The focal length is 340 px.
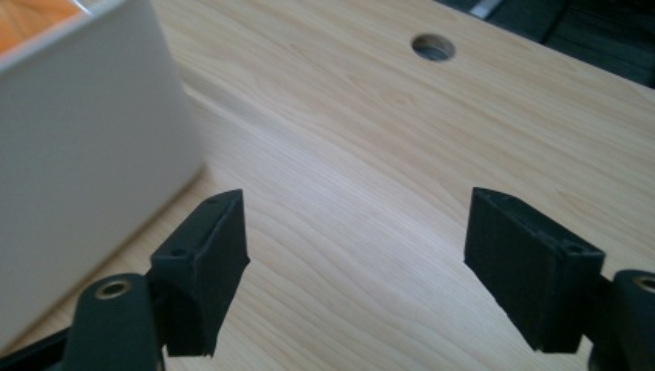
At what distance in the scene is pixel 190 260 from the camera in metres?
0.064

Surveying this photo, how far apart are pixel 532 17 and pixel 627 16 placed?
449 mm

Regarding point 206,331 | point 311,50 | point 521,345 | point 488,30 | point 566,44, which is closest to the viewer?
point 206,331

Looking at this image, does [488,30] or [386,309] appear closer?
[386,309]

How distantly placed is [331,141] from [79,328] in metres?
0.254

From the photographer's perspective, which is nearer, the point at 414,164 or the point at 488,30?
the point at 414,164

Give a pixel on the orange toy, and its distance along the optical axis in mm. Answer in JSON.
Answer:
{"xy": [31, 19], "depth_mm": 250}

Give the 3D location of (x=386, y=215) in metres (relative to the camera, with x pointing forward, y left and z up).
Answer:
(0.259, -0.046, -0.023)

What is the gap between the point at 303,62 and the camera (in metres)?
0.347

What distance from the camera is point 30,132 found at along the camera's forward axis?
143mm

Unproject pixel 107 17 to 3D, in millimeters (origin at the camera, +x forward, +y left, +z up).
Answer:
(145, 96, 73)

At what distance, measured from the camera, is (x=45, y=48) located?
0.431 feet

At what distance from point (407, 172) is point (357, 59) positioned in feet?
0.479

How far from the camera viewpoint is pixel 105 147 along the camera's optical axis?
17.9 centimetres

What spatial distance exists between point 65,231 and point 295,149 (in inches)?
6.58

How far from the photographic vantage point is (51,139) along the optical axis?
152 mm

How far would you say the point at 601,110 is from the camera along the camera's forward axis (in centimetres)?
32.9

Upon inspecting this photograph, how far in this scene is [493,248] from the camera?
0.280 ft
